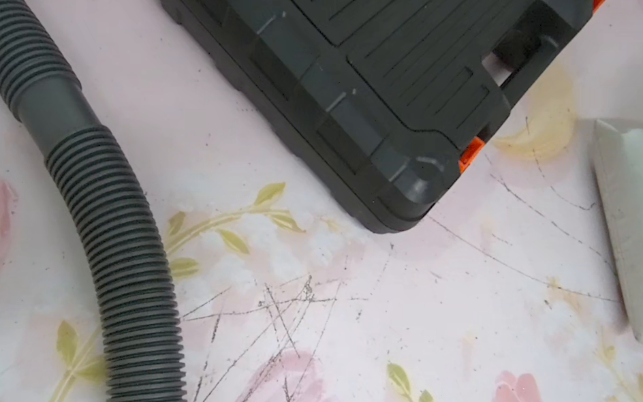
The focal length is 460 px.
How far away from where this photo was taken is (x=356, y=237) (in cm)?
36.9

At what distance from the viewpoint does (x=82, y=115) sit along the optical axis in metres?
0.284

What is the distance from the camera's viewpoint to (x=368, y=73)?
1.067 feet

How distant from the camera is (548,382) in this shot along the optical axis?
386mm

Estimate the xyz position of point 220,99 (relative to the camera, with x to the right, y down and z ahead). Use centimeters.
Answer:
(-8.1, -7.3, 37.0)

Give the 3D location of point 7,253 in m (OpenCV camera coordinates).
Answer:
(-0.201, 0.031, 0.276)

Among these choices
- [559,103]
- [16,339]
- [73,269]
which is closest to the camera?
[16,339]

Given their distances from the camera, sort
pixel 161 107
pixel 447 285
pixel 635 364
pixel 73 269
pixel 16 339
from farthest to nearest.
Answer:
pixel 635 364 → pixel 447 285 → pixel 161 107 → pixel 73 269 → pixel 16 339

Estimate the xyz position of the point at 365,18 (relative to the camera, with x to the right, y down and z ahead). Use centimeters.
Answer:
(2.8, -11.5, 34.1)

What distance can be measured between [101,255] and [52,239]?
0.178 ft

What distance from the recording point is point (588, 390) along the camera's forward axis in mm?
398

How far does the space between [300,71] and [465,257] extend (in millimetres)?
204

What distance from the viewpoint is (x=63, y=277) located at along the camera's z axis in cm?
28.2

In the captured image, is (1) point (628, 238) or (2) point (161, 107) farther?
(1) point (628, 238)

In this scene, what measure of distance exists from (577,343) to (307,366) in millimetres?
252

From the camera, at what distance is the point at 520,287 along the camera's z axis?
41.1 centimetres

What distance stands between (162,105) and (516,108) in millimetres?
337

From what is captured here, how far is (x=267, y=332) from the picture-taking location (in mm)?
317

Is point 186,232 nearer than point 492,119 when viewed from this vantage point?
Yes

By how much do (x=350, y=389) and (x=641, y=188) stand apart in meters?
0.307

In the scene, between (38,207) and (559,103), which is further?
(559,103)

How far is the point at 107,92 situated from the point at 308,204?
168 mm

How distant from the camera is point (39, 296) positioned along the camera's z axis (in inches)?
10.78
